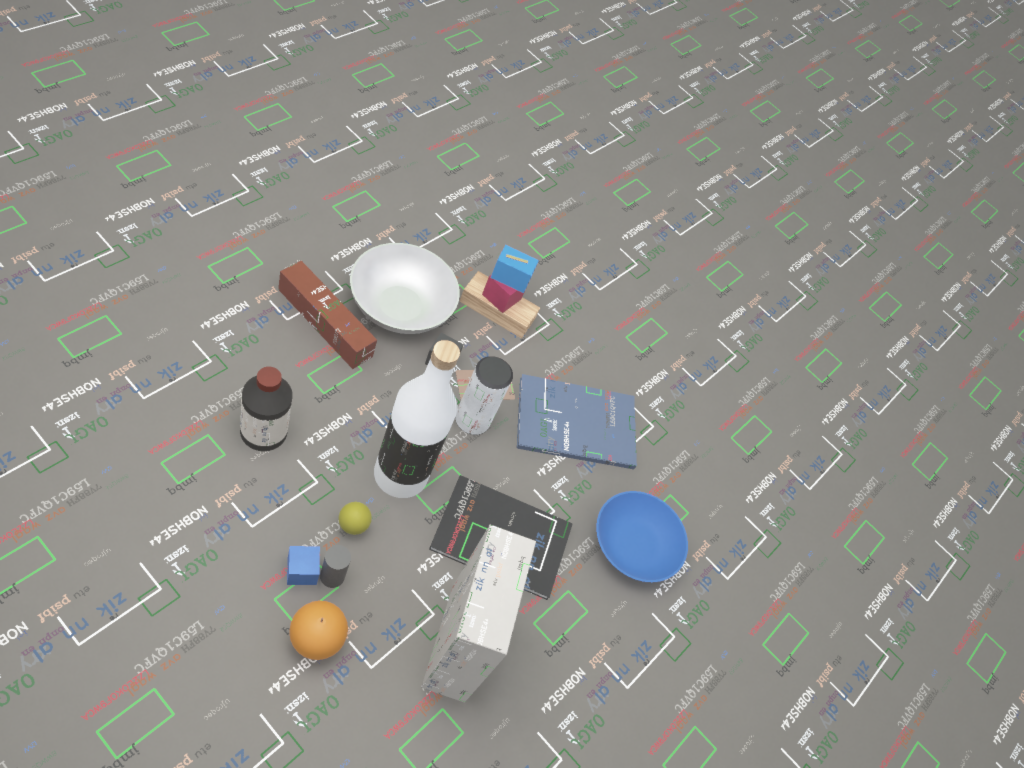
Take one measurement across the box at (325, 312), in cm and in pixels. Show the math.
Actual span ≈ 18.2 cm
Edge pixels: (285, 269), (368, 358)
Span in the image = √((368 − 285)² + (358 − 269)²) = 122 px
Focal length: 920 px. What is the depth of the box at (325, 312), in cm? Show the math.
Depth = focal length × actual span / span in the image = 920 × 18.2 / 122 = 137.2 cm
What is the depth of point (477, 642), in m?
0.966
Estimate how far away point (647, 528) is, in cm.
132.8
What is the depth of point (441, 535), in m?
1.228
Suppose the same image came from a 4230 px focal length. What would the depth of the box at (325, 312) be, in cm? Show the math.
Depth = focal length × actual span / span in the image = 4230 × 18.2 / 122 = 631.0 cm
